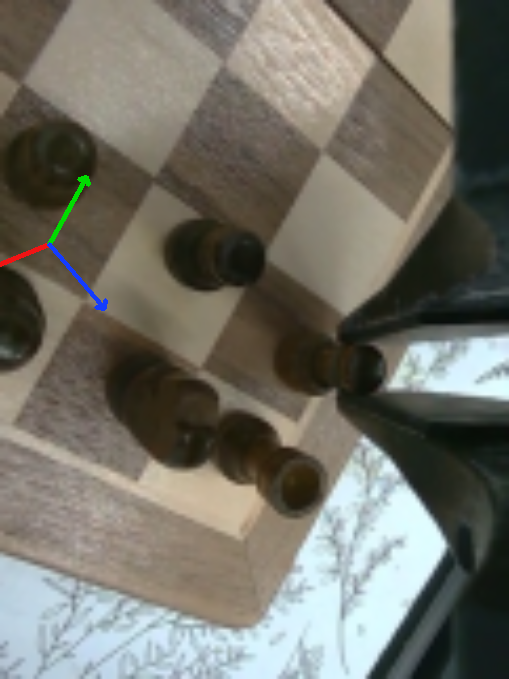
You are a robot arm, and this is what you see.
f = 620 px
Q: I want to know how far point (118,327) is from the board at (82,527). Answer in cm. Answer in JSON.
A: {"value_cm": 4.6}
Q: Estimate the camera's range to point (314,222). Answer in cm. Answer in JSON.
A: {"value_cm": 15.2}
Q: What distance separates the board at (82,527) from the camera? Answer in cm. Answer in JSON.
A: {"value_cm": 13.7}
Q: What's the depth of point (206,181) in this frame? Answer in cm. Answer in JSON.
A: {"value_cm": 13.9}
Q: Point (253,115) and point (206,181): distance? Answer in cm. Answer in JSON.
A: {"value_cm": 1.9}
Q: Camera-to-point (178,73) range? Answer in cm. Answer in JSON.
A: {"value_cm": 13.3}
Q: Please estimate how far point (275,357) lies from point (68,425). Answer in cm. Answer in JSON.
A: {"value_cm": 5.1}
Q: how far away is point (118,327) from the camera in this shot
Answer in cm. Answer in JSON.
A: {"value_cm": 13.5}
